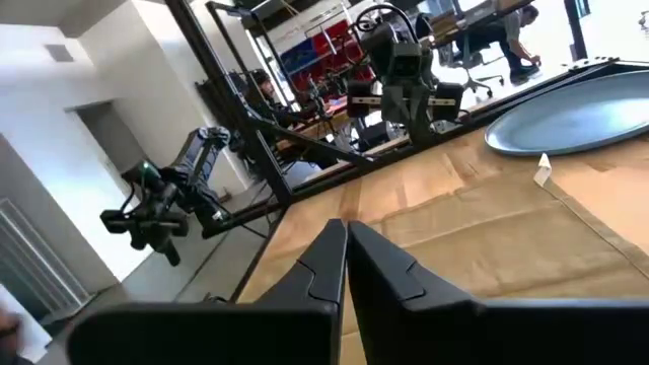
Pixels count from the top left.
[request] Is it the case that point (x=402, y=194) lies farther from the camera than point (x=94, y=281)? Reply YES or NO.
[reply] NO
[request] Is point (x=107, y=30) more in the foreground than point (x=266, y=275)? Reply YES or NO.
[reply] NO
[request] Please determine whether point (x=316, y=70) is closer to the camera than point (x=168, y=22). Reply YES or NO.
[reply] YES
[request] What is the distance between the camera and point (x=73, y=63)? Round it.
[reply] Roughly 4.2 m.
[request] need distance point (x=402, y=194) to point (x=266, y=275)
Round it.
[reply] About 0.3 m.
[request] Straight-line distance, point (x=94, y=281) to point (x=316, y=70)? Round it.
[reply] Best guess: 3.5 m.
